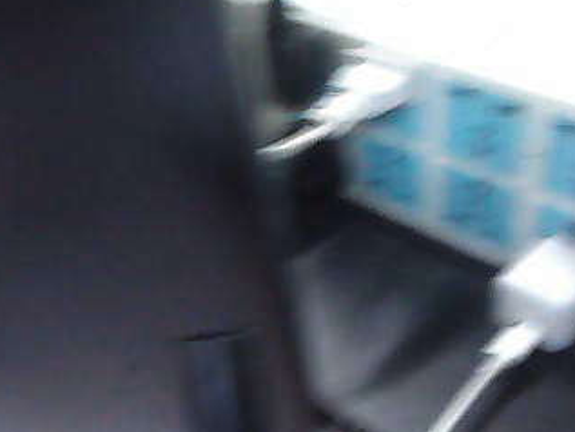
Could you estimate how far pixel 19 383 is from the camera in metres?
0.223

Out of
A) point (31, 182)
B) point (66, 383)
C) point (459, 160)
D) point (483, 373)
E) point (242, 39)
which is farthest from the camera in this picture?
point (459, 160)

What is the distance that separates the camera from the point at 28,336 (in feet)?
0.676

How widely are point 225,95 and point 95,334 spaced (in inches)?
3.26

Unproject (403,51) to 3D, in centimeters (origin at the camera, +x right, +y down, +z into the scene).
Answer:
(4.3, -6.1, 32.0)

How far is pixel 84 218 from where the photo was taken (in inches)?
6.82

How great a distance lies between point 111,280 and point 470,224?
0.202m

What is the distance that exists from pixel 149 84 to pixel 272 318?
0.218 feet

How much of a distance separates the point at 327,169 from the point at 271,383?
190mm

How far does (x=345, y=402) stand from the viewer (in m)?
0.310

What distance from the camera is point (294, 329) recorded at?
0.634 feet

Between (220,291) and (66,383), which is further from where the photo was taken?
(66,383)

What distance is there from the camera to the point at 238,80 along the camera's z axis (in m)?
0.149

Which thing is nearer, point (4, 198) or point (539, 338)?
point (4, 198)

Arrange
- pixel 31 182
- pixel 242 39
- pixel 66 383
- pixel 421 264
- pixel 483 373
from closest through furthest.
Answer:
pixel 242 39
pixel 31 182
pixel 66 383
pixel 483 373
pixel 421 264

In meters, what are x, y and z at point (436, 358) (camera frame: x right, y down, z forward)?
(0.057, 0.055, 0.321)

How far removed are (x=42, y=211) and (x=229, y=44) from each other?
0.193 ft

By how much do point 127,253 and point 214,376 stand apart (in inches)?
1.68

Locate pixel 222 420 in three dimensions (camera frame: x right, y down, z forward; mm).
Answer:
(-12, 38, 150)

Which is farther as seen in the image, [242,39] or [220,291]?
[220,291]

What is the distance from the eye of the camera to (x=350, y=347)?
1.083 feet

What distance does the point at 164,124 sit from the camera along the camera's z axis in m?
0.153

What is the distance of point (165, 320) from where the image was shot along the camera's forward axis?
19.5 centimetres
